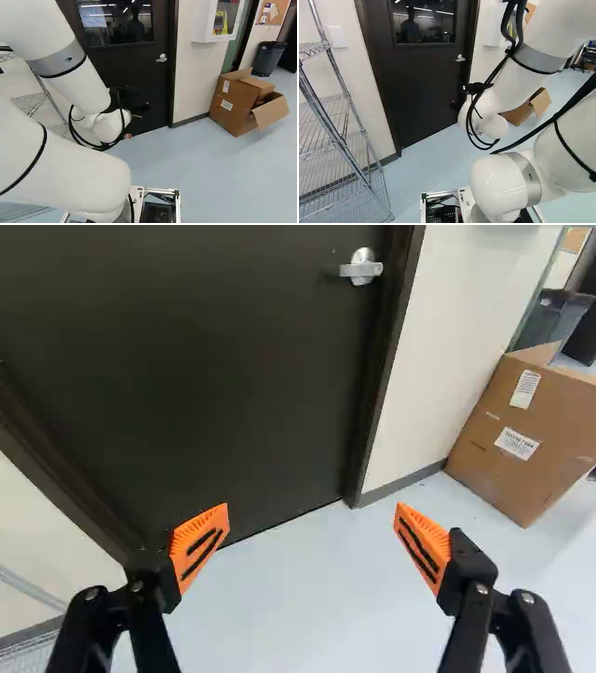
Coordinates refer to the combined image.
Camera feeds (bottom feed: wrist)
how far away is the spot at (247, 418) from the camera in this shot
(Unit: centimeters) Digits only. 71.3
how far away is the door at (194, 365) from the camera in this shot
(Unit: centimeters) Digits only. 56.1
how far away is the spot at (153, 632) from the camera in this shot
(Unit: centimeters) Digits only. 8.6
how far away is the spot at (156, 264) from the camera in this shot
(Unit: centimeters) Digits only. 42.7
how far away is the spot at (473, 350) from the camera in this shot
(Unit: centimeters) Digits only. 87.5
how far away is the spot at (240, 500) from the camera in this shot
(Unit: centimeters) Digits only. 89.5
